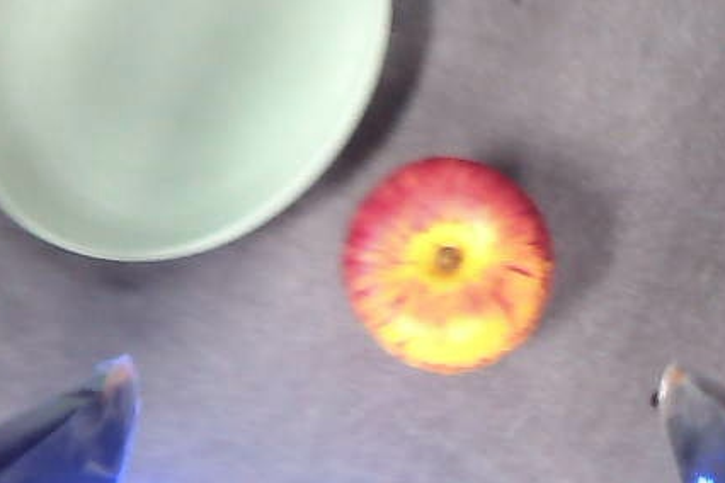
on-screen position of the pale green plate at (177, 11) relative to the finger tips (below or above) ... above
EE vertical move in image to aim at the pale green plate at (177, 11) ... up
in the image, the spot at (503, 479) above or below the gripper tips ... below
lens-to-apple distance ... 235mm
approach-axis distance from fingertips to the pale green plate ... 247mm
